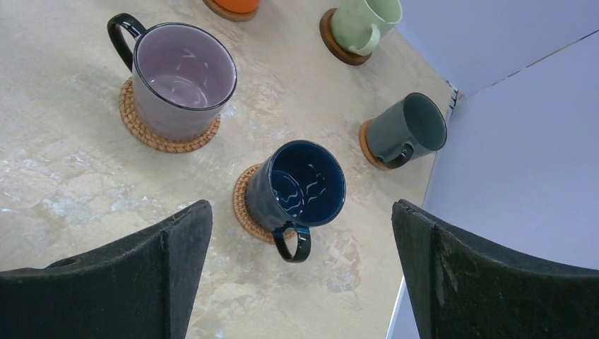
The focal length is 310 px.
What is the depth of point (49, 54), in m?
0.303
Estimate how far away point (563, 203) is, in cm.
37.4
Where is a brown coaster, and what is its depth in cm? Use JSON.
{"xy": [173, 146], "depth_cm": 33.4}
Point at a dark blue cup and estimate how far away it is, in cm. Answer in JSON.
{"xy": [296, 188], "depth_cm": 38.3}
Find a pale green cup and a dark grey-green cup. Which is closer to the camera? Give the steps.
Pale green cup: pixel (364, 18), depth ≈ 45.4 cm
Dark grey-green cup: pixel (406, 132), depth ≈ 41.1 cm
Depths: 41.1 < 45.4
Closer to the camera: dark grey-green cup
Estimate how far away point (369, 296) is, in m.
0.415
